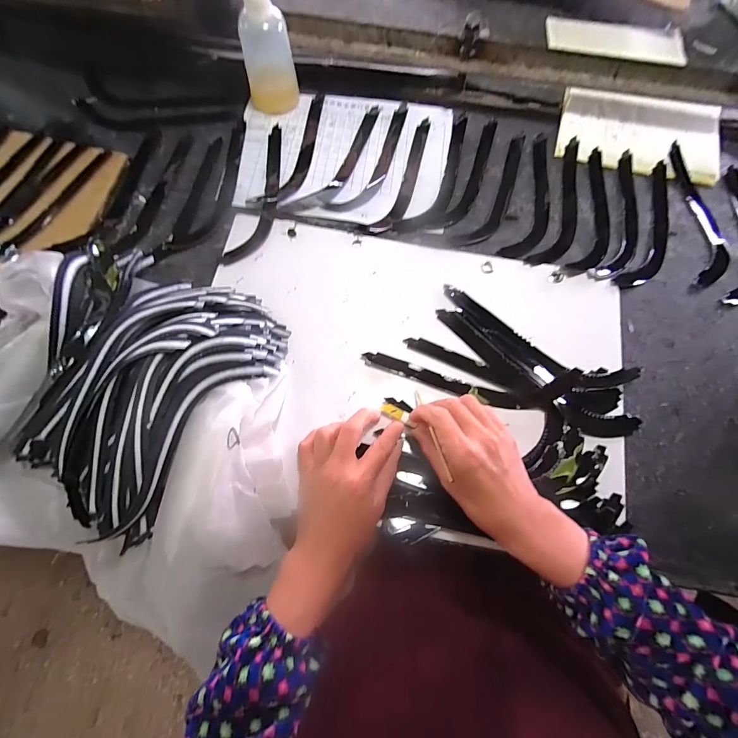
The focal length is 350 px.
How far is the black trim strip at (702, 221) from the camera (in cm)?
44.6
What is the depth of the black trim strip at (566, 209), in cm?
45.2
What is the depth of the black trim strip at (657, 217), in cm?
44.2
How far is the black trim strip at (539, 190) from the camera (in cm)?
44.8
